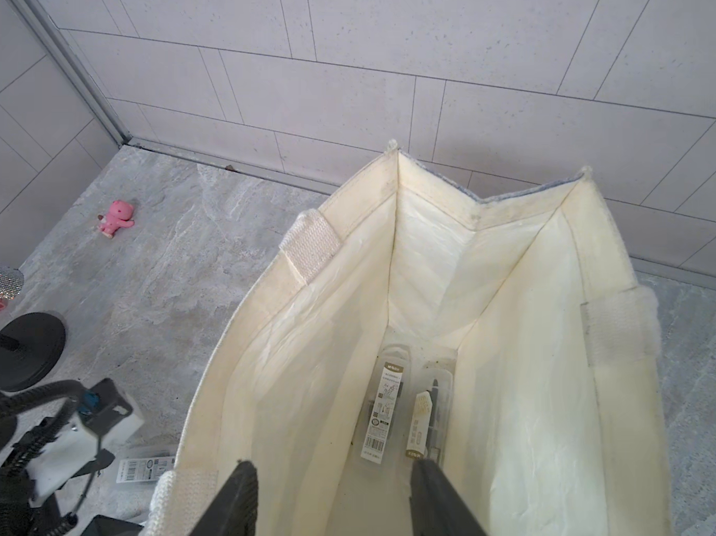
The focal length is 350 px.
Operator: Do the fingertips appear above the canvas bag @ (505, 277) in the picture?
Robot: No
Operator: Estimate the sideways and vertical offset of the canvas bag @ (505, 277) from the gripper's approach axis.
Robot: 6.2 in to the right and 2.4 in down
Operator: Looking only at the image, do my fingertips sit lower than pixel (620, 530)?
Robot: No
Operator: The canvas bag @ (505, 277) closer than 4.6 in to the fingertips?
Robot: No
